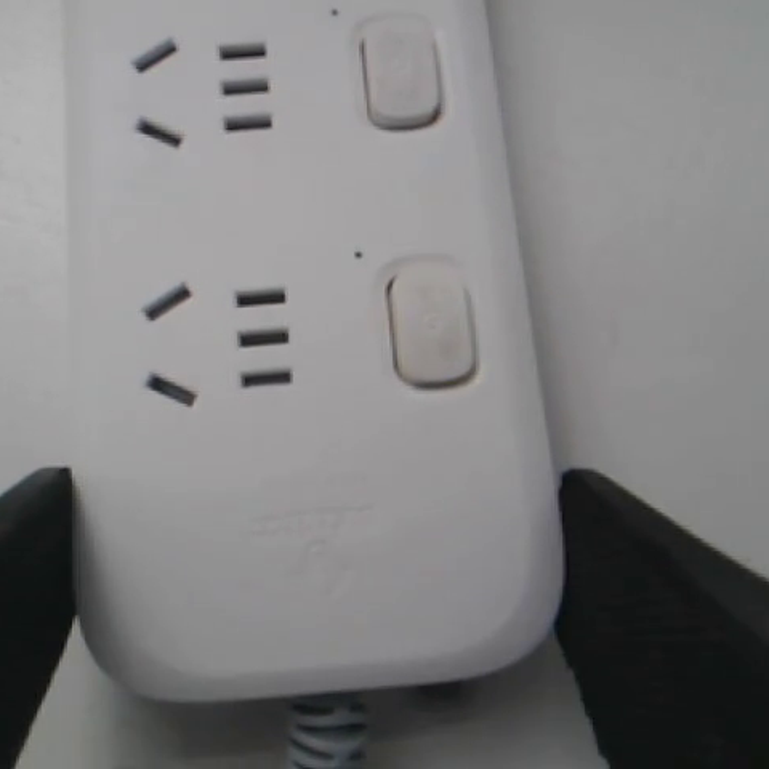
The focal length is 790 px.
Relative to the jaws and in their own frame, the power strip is 2 mm to the left, 26 mm up and 0 mm back.
